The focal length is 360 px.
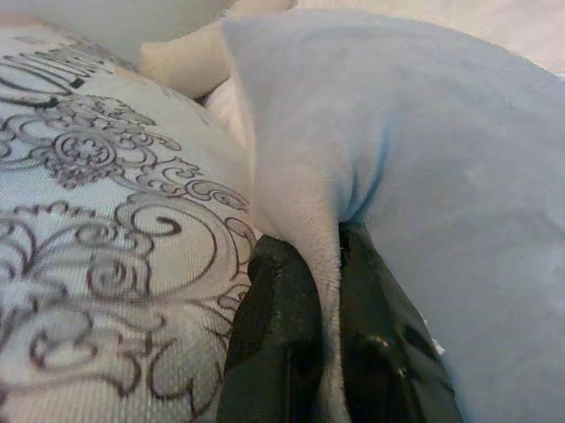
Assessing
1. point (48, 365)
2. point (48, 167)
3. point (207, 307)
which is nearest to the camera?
point (48, 365)

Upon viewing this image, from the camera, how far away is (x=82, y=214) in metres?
0.10

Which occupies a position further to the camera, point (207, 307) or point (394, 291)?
point (207, 307)

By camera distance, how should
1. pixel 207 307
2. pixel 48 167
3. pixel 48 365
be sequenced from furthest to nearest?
pixel 48 167, pixel 207 307, pixel 48 365

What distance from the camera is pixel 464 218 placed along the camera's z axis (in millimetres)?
99

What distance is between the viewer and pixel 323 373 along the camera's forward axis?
0.213 feet

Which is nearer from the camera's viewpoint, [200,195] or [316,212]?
[316,212]

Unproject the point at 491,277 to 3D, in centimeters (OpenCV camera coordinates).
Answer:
(5.0, 1.6, 8.8)

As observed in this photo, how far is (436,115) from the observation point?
0.12 metres

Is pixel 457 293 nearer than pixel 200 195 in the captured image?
Yes

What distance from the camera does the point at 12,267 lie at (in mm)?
77

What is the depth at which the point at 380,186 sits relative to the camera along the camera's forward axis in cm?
10.4

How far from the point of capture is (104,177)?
12.3 cm

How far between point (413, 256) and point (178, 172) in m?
0.10

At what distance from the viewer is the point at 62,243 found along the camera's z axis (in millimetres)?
85

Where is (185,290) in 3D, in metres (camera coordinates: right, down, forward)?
(-0.024, 0.019, 0.088)

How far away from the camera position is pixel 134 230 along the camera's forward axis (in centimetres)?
9.8

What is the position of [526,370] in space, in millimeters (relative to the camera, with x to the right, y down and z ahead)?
(50, 33, 74)

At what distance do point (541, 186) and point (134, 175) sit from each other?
0.13 m

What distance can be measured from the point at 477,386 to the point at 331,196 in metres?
0.05

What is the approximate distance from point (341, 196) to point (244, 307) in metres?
0.04

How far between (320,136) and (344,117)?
1.5cm

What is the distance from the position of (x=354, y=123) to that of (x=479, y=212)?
0.04 m
